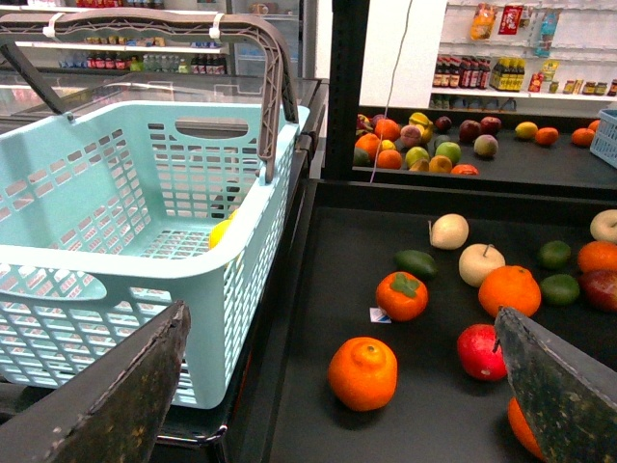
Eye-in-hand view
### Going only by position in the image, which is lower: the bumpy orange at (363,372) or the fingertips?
In the image, the bumpy orange at (363,372) appears lower than the fingertips.

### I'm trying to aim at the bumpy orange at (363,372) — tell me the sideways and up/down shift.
Slide 62 mm right and 320 mm down.

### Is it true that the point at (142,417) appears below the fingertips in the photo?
Yes.

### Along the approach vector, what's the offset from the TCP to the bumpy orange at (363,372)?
Around 253 mm forward.

